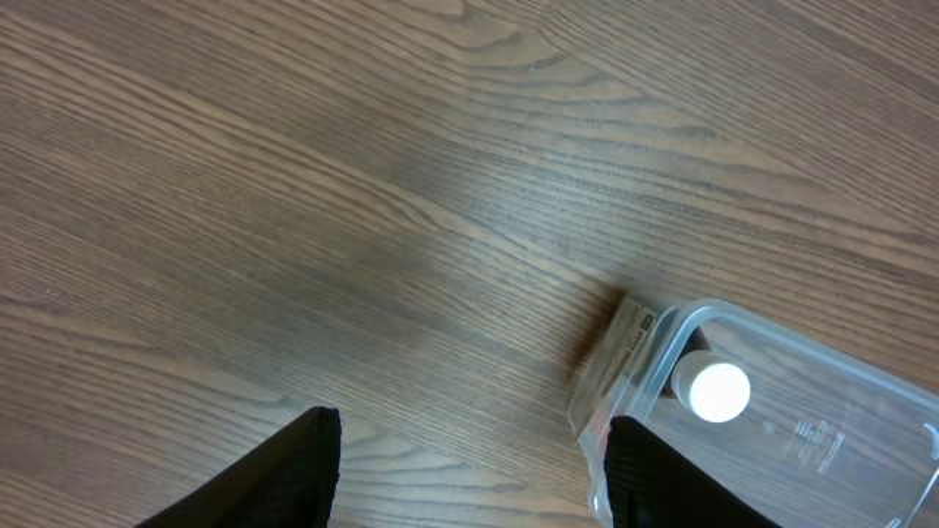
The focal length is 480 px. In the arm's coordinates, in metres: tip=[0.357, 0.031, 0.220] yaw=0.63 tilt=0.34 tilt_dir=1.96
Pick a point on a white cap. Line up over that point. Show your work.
White cap: at (709, 380)
Where the gripper would land: (440, 274)
Error right in the picture: about 0.122 m
Error up in the picture: about -0.035 m
Picture right, in the arm's axes = (cos(yaw), sin(yaw)) = (cos(0.63), sin(0.63)) = (0.808, 0.589)
Picture up, in the arm's axes = (-sin(yaw), cos(yaw)) = (-0.589, 0.808)
Move = error right * picture right + error up * picture up = 0.122 * (0.808, 0.589) + (-0.035) * (-0.589, 0.808) = (0.119, 0.044) m
Target = tip + move = (0.357, 0.031) + (0.119, 0.044) = (0.476, 0.075) m
Distance to move = sqrt(0.119^2 + 0.044^2) = 0.127 m
Lined up before moving (within 0.02 m)? 0.127 >= 0.02, so no
